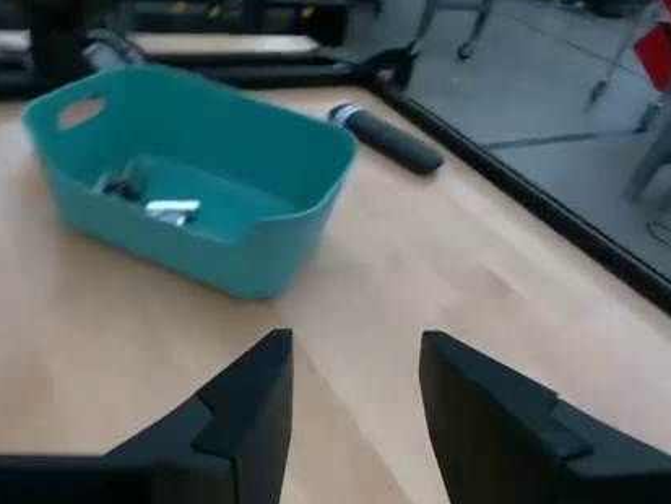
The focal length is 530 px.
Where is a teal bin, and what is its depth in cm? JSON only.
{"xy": [212, 147], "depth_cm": 43.5}
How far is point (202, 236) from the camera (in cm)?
31.4
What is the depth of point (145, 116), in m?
0.43
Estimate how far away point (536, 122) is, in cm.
322.4
